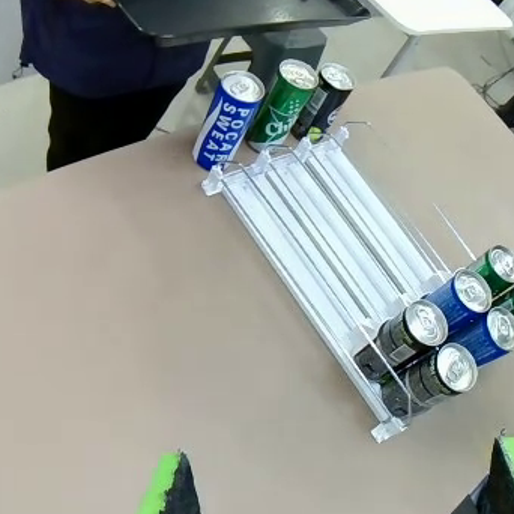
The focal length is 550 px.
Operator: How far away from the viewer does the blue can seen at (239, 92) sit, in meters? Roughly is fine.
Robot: 0.58 meters.
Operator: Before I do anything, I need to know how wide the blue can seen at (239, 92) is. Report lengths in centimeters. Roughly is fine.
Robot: 5 centimeters.
